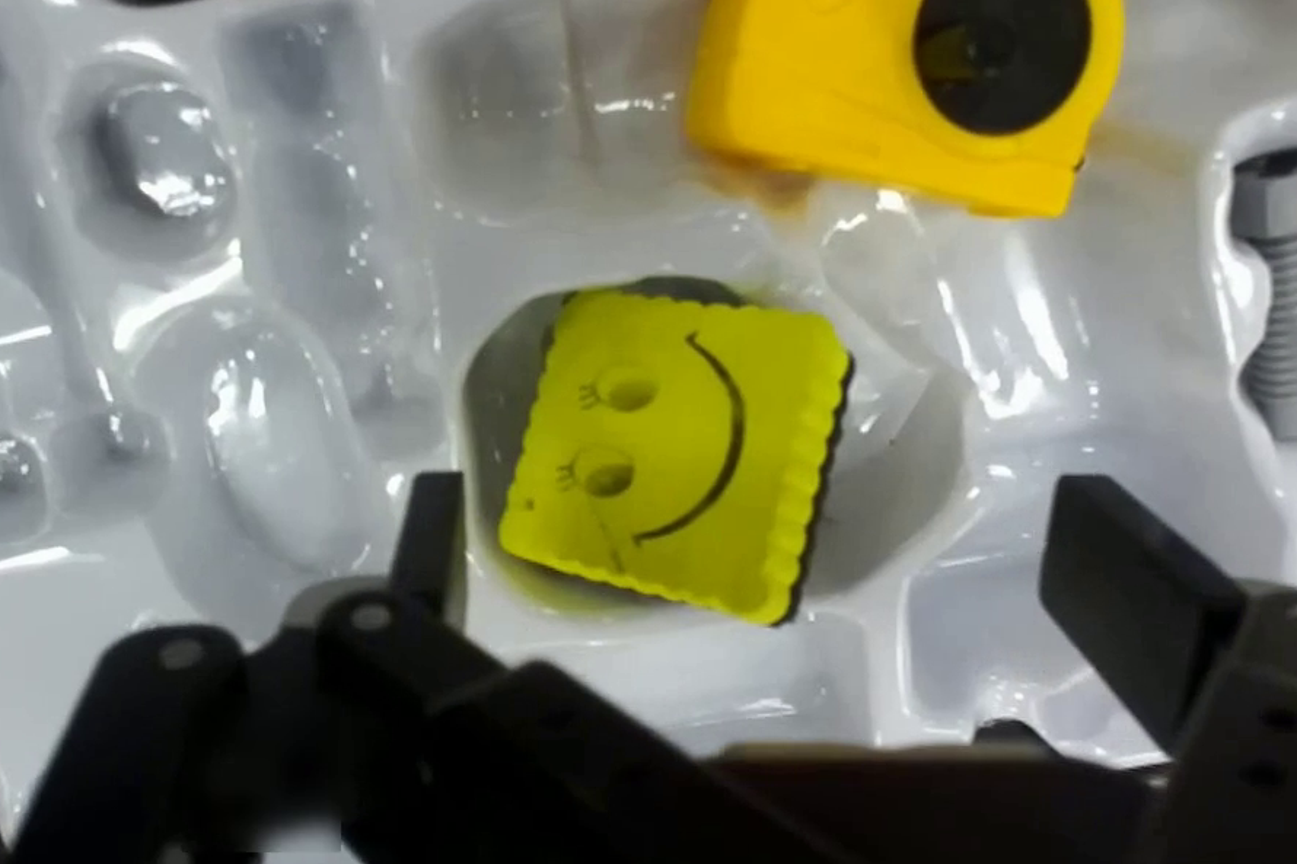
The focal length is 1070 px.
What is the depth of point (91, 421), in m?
0.184
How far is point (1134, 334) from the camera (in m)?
0.201
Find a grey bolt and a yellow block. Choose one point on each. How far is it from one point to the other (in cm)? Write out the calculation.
Grey bolt: pixel (1290, 184), depth: about 17.3 cm
Yellow block: pixel (660, 507), depth: about 17.6 cm
Difference across the image: about 11.4 cm
Depth difference = 17.6 - 17.3 = 0.3 cm
Distance = sqrt(difference across the image^2 + depth difference^2) = sqrt(11.4^2 + 0.3^2) = 11.4 cm
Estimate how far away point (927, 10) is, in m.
0.167
